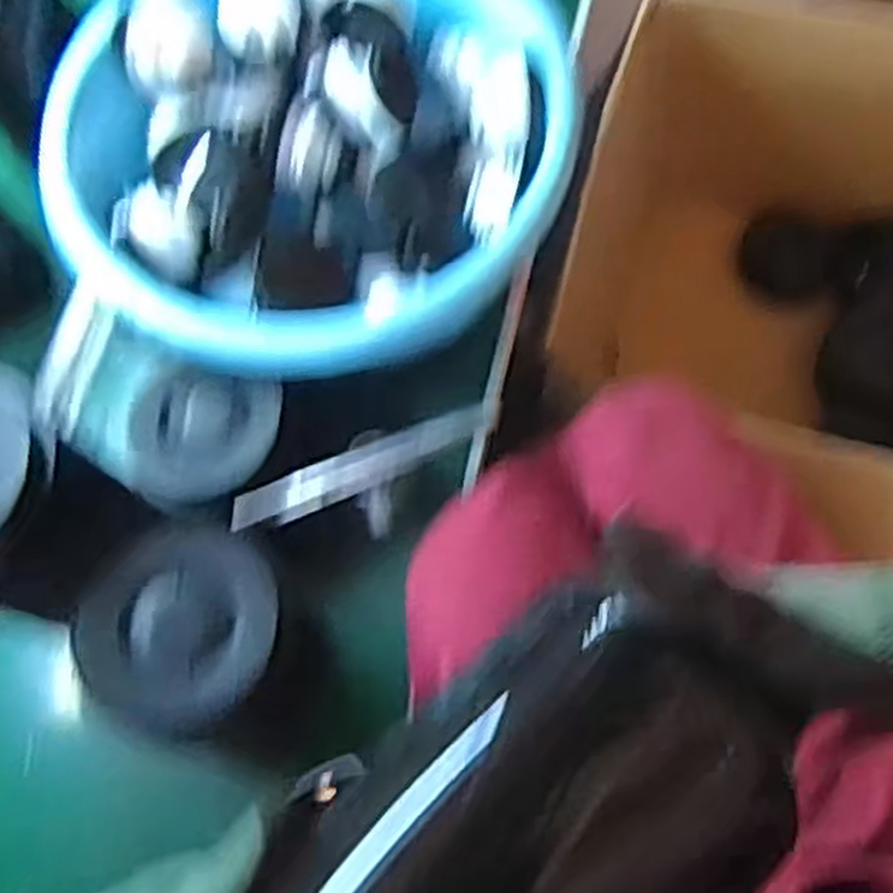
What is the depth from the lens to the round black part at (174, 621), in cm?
53.8
